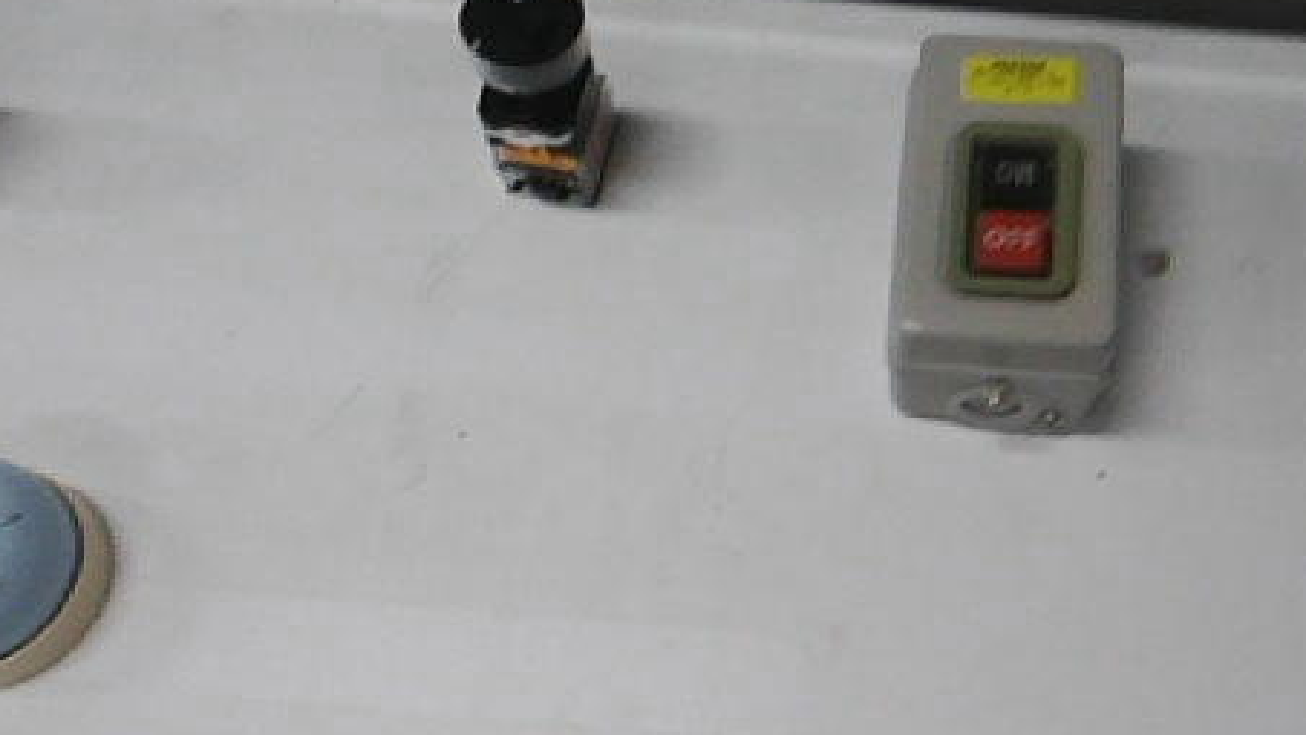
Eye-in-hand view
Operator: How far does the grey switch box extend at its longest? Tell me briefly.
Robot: 105 mm, roughly.
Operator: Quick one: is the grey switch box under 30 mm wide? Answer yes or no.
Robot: no
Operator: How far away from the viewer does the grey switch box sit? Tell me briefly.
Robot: Somewhere near 370 mm.
